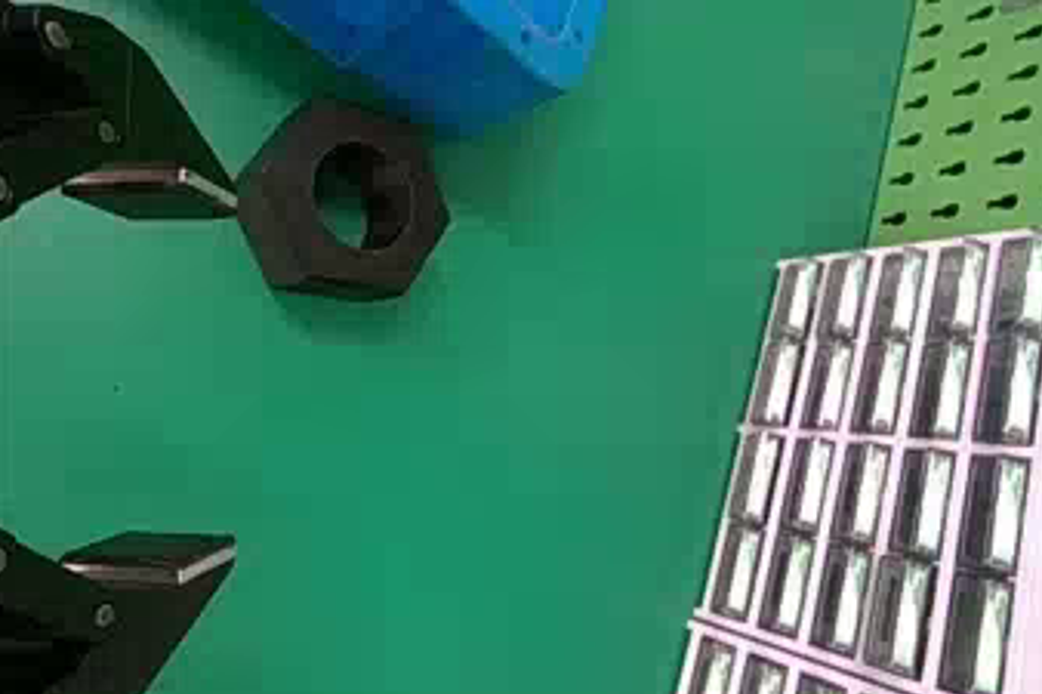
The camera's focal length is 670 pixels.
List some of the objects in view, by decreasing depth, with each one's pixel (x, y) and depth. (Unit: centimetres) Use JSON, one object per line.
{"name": "black hexagonal nut", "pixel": [386, 158], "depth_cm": 31.9}
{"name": "blue plastic object", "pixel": [457, 66], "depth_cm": 31.2}

